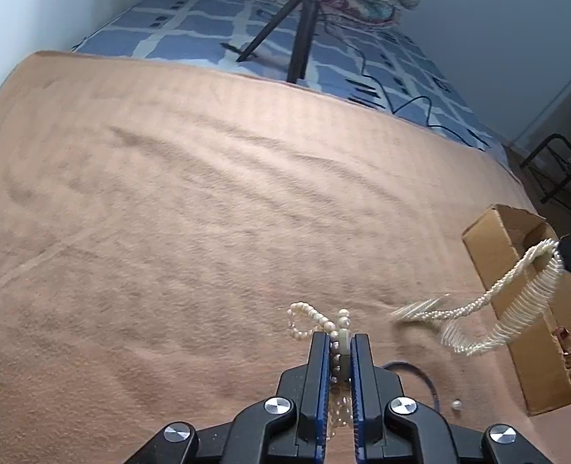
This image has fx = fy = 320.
Q: Determine whether the surface at (437, 405) is positioned farther from the camera than the surface at (196, 30). True or false?
A: False.
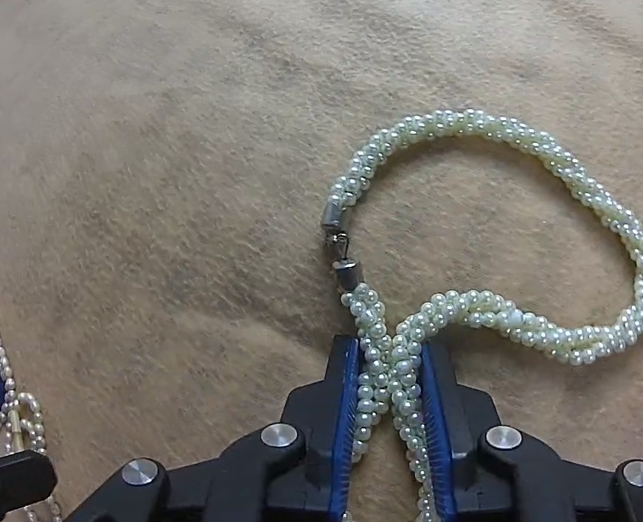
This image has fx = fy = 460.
Q: Determine whether the surface at (4, 170) is positioned farther from the camera than the surface at (313, 295). True or false?
A: True.
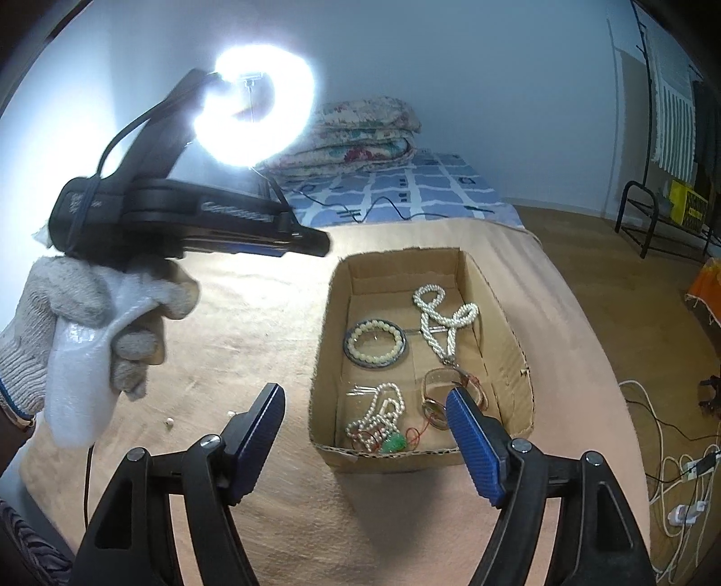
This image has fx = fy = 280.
Q: Determine whether the surface at (431, 523) is positioned farther from the camera than the surface at (400, 180). True or false?
A: False.
